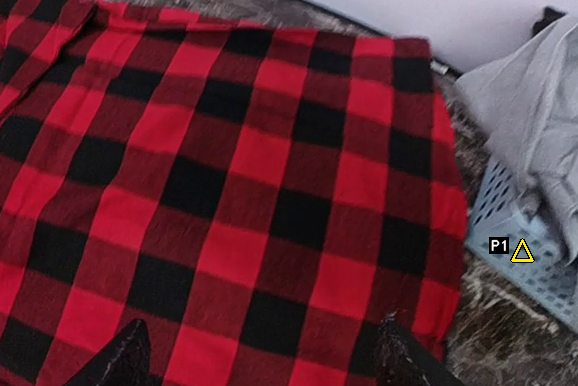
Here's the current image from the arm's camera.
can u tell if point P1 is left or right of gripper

right

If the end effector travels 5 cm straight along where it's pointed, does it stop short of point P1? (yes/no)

Yes.

